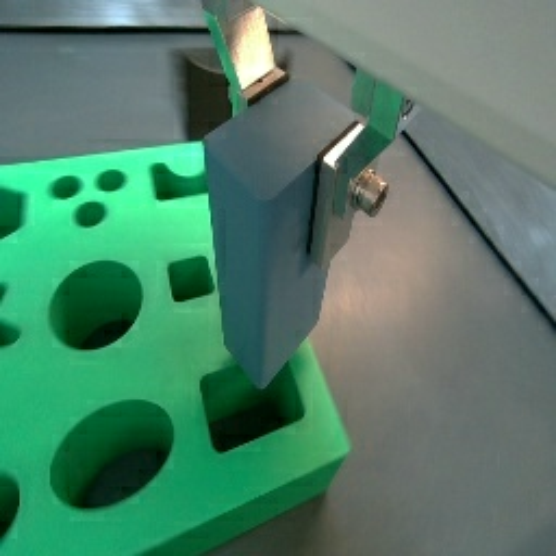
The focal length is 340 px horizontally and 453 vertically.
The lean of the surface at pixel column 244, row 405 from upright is 4 deg.
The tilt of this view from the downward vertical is 43 deg.
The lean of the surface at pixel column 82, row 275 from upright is 5 deg.
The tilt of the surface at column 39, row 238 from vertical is 89 deg.
